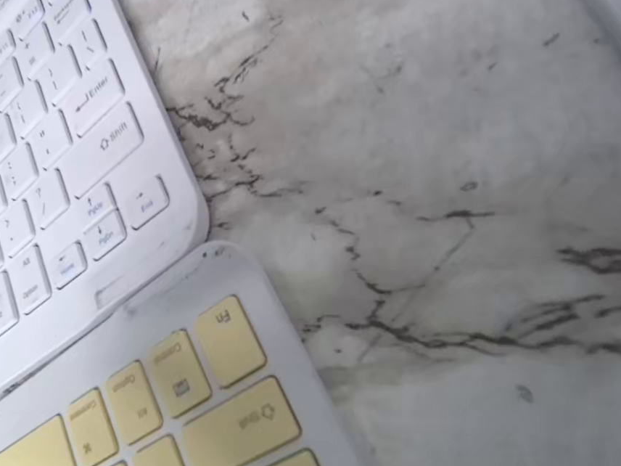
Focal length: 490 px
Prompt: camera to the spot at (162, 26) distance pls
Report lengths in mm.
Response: 153

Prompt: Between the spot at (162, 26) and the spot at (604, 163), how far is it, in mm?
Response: 117

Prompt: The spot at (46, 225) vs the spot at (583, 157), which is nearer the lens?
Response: spot at (583, 157)

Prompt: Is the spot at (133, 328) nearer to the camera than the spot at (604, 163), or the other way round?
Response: spot at (604, 163)

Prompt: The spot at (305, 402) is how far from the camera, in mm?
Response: 113

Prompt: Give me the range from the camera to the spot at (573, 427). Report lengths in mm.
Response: 100

